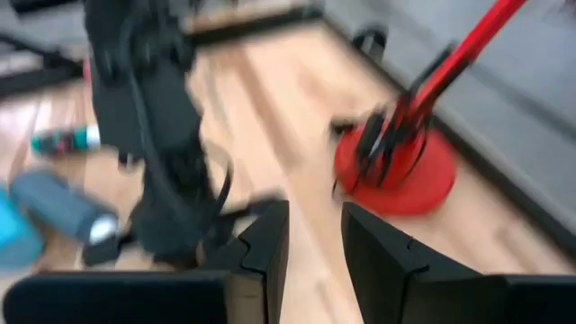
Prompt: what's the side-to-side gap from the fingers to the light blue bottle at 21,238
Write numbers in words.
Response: left by twelve inches

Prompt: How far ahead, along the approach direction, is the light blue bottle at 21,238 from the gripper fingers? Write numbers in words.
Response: seven inches

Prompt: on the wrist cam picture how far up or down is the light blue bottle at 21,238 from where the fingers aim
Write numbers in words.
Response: down by five inches

